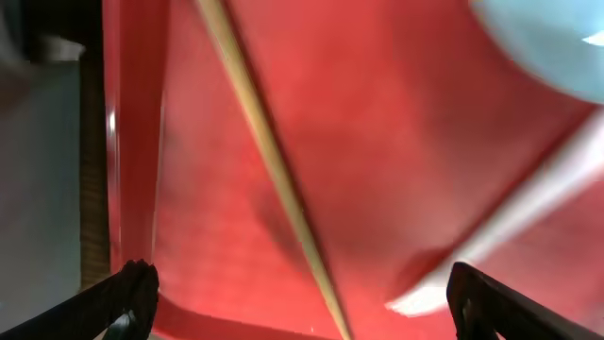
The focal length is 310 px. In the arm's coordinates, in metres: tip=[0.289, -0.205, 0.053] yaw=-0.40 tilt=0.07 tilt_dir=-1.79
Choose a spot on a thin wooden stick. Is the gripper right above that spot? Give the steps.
Thin wooden stick: at (274, 170)
Where the gripper would land: (299, 180)
Error right in the picture ~ -0.011 m
Error up in the picture ~ 0.006 m
Picture right, in the arm's axes = (cos(yaw), sin(yaw)) = (cos(-0.40), sin(-0.40)) = (0.921, -0.389)
Picture up, in the arm's axes = (-sin(yaw), cos(yaw)) = (0.389, 0.921)
Move = error right * picture right + error up * picture up = -0.011 * (0.921, -0.389) + 0.006 * (0.389, 0.921) = (-0.008, 0.010) m
New position = tip + move = (0.289, -0.205) + (-0.008, 0.010) = (0.281, -0.195) m
Length of the move = sqrt((-0.008)**2 + 0.010**2) = 0.013 m
Lined up (within 0.02 m)? 0.013 < 0.02, so yes
